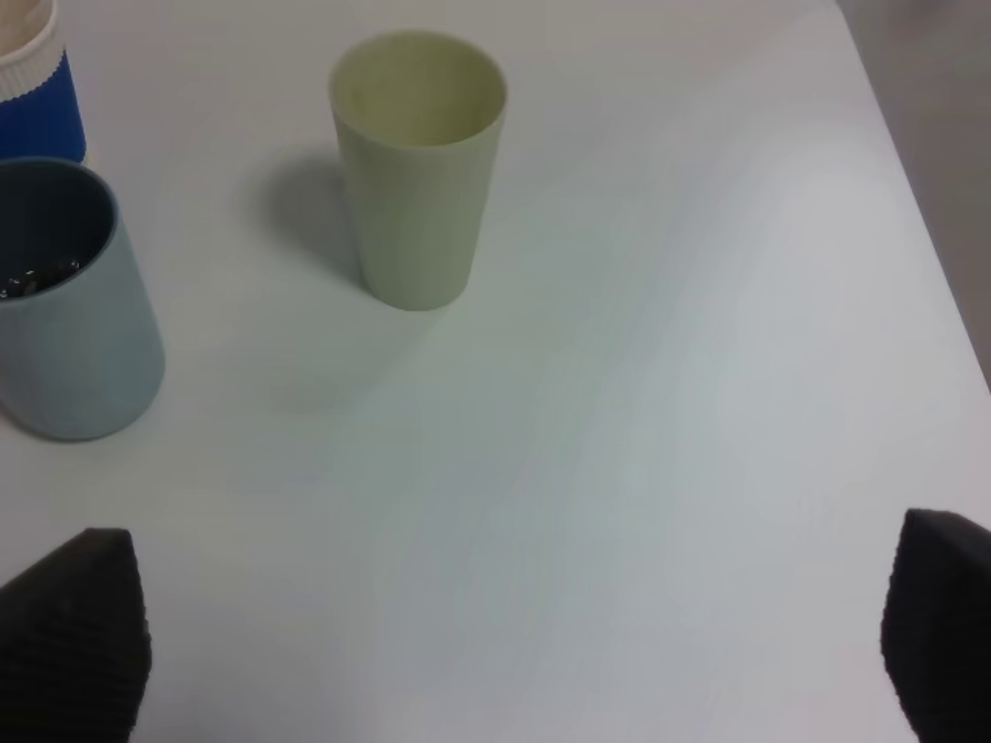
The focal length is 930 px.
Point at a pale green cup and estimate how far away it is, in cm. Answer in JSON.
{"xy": [420, 163], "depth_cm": 35.4}
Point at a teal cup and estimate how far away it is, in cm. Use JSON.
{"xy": [70, 304], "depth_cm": 31.9}
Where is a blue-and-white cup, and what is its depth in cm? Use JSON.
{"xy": [31, 87], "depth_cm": 41.6}
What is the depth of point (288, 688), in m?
0.333
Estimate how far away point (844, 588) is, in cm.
37.3
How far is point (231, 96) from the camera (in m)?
0.525
